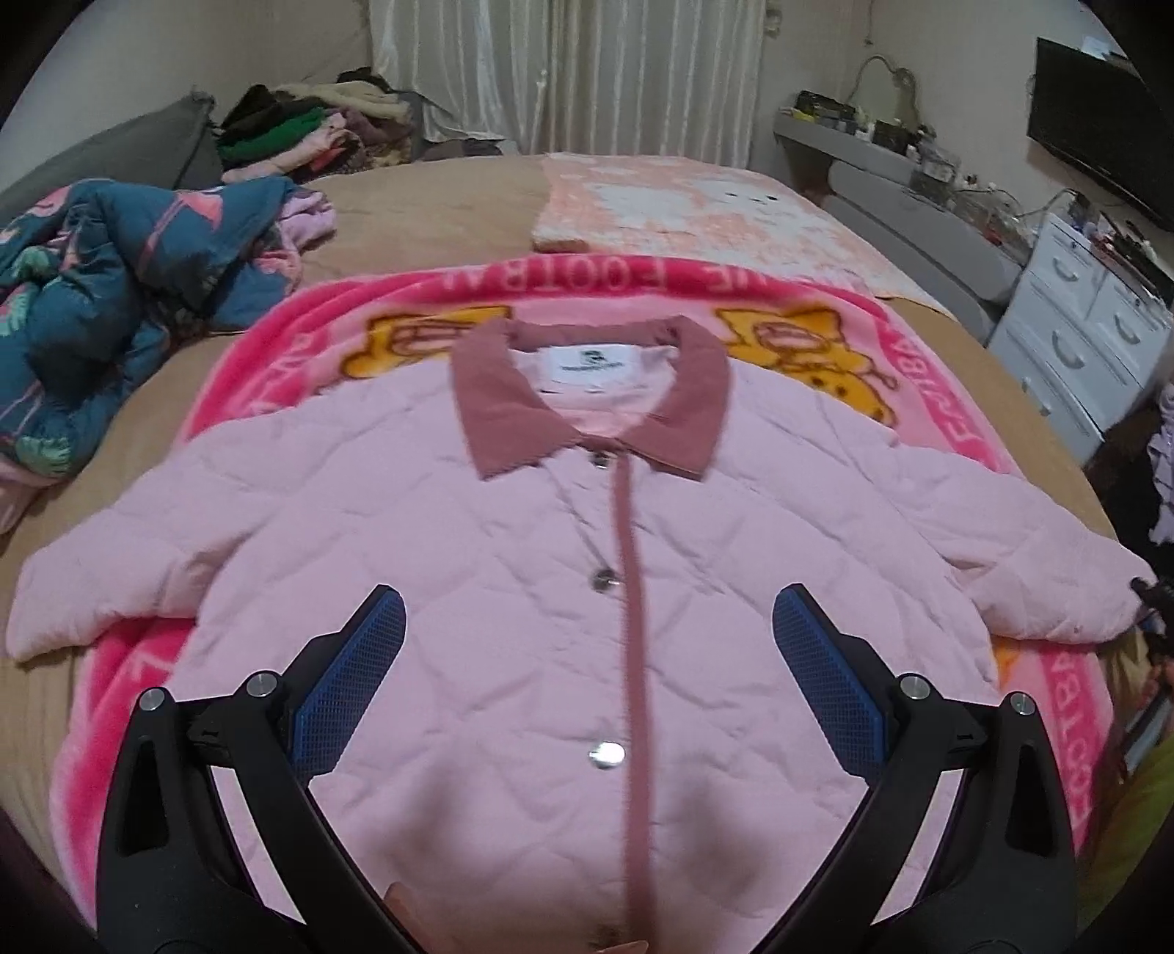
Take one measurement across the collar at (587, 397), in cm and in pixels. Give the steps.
Physical span ≈ 21.5 cm
Endpoints: (455, 398), (727, 397)
Apparent span = √((727 - 455)² + (398 - 397)²) = 272 px
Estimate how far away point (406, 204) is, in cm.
86.6
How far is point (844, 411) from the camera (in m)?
0.35
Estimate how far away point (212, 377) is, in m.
0.39
